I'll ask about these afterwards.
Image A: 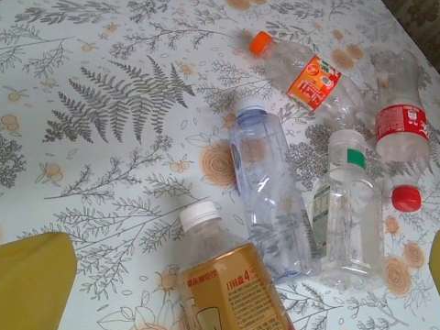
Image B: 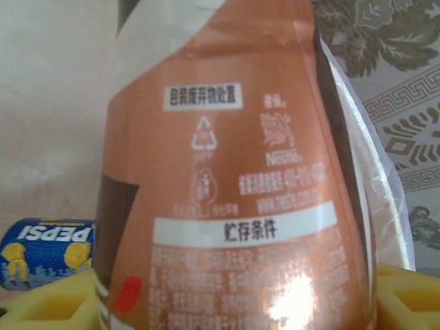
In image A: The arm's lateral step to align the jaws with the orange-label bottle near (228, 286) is 1.3 cm left.
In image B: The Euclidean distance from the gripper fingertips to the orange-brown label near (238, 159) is 5.2 cm.
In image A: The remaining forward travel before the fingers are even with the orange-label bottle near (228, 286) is 9.9 cm.
